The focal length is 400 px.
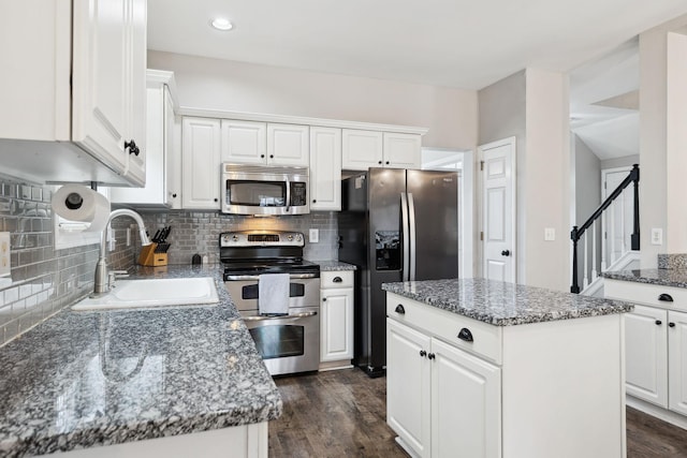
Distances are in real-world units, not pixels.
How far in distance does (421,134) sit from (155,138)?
7.83 feet

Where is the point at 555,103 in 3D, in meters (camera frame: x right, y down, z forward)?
(2.06, -1.22, 3.89)

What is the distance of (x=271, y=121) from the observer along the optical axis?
3.41 m

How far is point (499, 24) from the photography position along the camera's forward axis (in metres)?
2.97

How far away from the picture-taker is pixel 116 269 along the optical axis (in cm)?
249

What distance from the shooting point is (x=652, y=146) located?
297cm

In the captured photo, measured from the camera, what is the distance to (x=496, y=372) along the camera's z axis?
1457mm

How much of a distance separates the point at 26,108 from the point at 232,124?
2.75m

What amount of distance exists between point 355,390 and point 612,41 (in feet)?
11.2

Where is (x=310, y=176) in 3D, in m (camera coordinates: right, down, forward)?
(-0.29, -0.46, 3.52)

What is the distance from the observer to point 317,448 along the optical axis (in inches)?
86.0

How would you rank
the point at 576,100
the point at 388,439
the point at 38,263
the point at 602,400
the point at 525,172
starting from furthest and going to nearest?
the point at 576,100 → the point at 525,172 → the point at 388,439 → the point at 602,400 → the point at 38,263

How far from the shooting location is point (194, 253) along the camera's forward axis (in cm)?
350

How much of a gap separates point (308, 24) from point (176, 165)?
4.84 feet

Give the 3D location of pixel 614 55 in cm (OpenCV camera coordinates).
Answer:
(235, -151, 349)

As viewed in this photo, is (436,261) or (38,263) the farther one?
(436,261)

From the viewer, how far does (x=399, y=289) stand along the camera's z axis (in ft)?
6.91

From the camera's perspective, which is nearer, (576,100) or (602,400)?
(602,400)

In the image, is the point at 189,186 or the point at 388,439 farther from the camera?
the point at 189,186

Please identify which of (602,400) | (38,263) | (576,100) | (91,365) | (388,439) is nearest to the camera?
(91,365)

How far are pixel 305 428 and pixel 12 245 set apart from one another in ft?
6.12

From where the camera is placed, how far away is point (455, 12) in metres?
2.80

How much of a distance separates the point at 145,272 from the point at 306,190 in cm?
141
